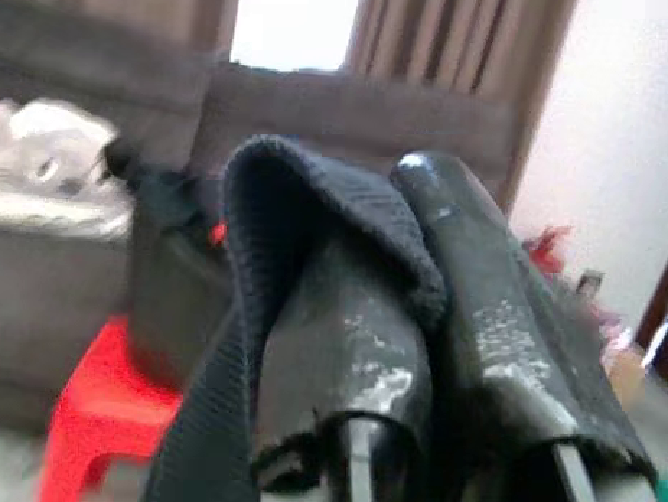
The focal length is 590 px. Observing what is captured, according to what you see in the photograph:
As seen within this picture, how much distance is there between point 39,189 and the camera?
1.164m

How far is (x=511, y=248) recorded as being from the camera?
7.0 centimetres

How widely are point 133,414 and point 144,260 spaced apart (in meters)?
0.222

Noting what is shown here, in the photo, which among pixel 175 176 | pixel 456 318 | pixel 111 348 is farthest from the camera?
pixel 111 348

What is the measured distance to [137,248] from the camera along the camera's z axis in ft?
2.802

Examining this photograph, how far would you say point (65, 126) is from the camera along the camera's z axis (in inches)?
51.57

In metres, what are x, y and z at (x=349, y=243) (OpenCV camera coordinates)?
(0.002, -0.001, 0.066)

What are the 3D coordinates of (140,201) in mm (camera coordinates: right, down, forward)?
(-265, -69, 791)

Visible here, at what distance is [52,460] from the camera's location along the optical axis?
846 millimetres

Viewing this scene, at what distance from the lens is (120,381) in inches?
34.61

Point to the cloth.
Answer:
(199,445)

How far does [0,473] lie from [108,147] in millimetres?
779

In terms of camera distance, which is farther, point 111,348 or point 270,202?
point 111,348

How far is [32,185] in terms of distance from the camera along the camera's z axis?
3.798 feet

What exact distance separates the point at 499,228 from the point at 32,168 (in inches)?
49.87

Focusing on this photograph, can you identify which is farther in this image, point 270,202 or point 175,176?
point 175,176

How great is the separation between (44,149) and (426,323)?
4.222 ft

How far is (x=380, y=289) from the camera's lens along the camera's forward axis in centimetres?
6.1
